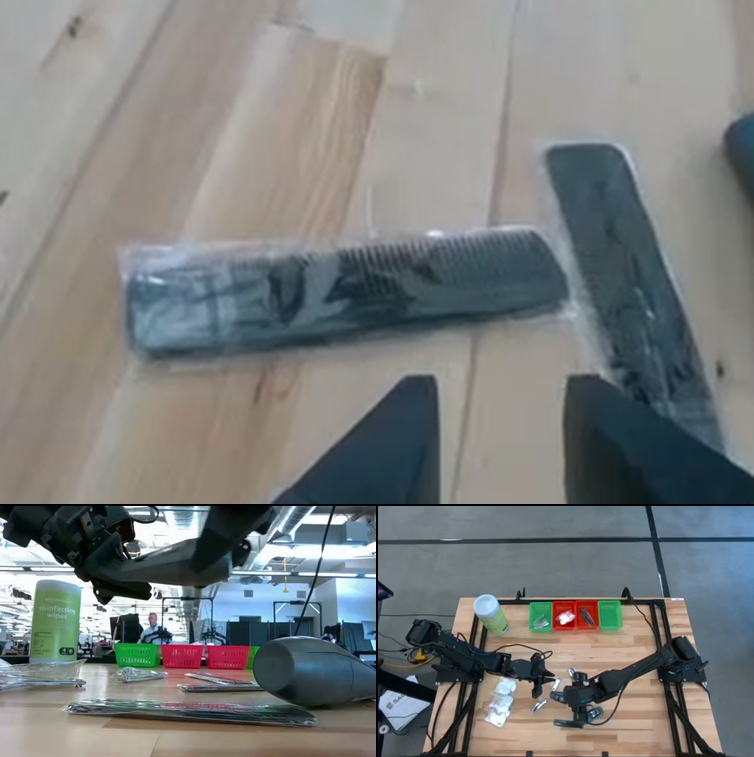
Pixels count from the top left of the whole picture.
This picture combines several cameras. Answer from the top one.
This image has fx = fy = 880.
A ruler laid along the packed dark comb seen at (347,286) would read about 5.1 inches.
